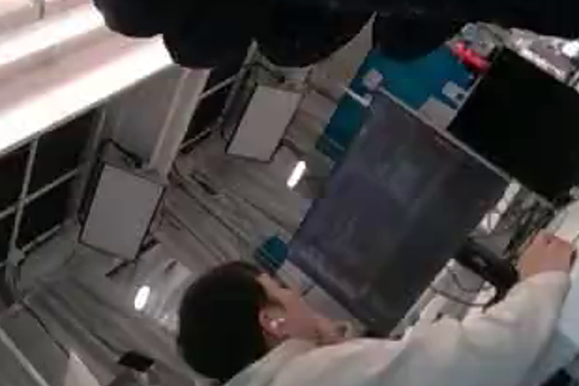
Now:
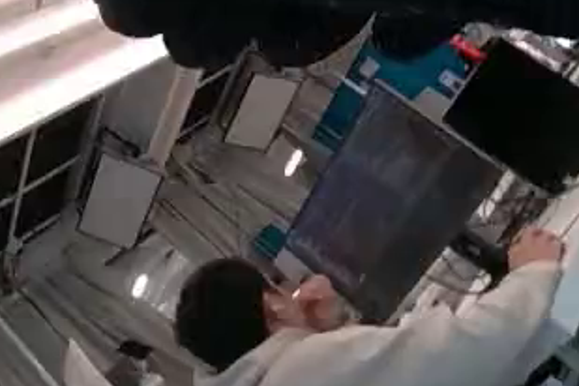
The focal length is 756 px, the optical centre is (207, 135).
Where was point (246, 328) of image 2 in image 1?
[248, 341]
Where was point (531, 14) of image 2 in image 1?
on the gripper
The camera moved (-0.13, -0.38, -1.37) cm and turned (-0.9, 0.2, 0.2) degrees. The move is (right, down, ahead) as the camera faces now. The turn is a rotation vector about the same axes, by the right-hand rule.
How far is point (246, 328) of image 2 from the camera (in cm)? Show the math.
Same point in image 1: (248, 341)
Lens distortion: small
Corrected for the turn = (248, 341) rotated by (0.9, -0.2, -0.2) degrees = (246, 328)
Disparity in x = 246 − 246 = 0 px, too small to triangulate
Depth ≈ 119.7 cm
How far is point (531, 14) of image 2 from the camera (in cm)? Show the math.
Same point in image 1: it moves with the camera, so can't triangulate
Depth ≈ 6.2 cm
